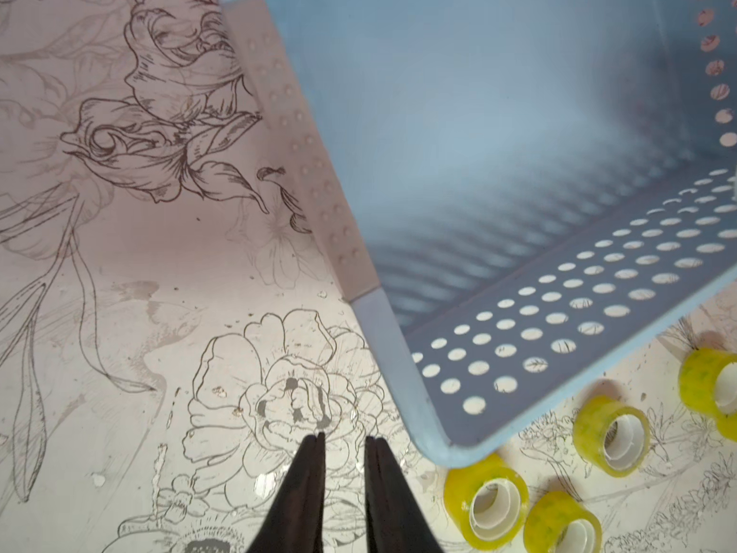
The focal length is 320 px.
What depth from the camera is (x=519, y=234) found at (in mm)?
203

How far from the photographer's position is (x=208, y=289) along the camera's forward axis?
0.514 ft

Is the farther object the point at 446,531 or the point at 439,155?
the point at 446,531

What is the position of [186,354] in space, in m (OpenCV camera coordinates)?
(-0.092, 0.037, 0.156)

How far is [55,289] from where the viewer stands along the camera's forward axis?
0.137 meters

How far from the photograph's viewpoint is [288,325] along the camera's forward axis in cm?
17.0

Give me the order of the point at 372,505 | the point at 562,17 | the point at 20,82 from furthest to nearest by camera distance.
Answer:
1. the point at 562,17
2. the point at 20,82
3. the point at 372,505

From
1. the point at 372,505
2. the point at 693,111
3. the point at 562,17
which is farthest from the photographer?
the point at 693,111

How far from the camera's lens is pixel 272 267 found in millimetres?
165

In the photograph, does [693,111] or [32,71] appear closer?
[32,71]

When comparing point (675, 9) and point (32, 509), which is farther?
point (675, 9)

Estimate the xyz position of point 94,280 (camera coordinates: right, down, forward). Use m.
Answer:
(-0.129, 0.002, 0.141)

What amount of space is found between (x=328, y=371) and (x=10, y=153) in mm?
174

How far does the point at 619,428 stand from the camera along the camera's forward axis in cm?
24.1

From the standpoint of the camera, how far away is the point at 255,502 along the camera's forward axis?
17.1 centimetres

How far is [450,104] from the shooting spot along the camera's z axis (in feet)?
0.599

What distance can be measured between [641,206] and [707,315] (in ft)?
0.371

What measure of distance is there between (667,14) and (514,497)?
0.997 ft

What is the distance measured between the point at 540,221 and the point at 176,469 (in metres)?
0.243

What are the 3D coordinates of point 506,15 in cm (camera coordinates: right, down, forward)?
(7.9, -14.1, 18.9)

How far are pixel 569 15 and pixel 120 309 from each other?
0.295 m

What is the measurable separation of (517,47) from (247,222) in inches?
7.16

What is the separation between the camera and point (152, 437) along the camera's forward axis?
0.504ft
